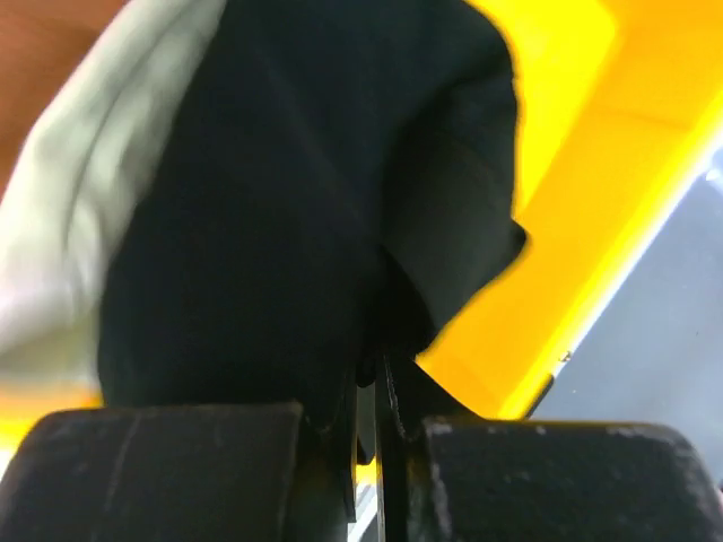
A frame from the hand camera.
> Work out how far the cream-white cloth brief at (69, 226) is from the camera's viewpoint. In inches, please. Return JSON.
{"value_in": 5.5}
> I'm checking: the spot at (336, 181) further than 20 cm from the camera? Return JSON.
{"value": false}
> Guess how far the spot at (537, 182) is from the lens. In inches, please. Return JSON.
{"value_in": 8.9}
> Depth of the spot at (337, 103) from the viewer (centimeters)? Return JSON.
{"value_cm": 14.0}
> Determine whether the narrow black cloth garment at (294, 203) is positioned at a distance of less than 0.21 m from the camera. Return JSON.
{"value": true}
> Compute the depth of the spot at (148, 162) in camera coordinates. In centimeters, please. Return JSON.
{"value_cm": 14.5}
